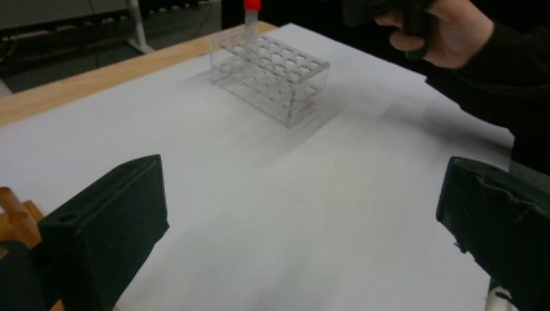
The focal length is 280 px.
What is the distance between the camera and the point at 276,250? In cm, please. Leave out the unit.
25.5
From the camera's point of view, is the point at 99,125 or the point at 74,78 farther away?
point at 74,78
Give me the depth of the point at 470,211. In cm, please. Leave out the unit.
7.5
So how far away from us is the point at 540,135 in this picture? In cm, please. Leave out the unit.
35.2
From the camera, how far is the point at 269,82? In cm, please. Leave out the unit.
36.7
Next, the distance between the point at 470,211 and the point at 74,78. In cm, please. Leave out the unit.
53.9
